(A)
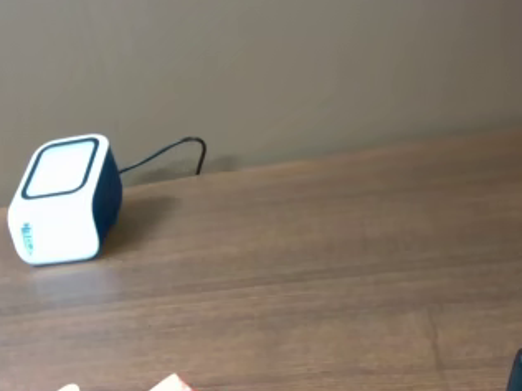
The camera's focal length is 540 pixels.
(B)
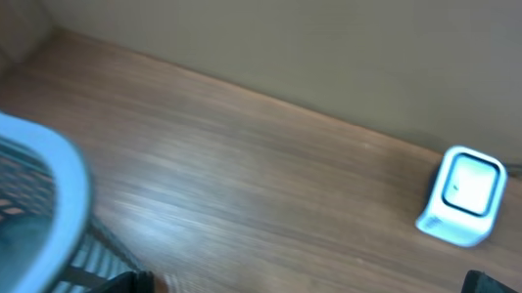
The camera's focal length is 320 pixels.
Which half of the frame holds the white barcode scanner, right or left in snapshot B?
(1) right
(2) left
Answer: 1
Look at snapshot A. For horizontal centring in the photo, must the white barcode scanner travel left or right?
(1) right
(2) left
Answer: 1
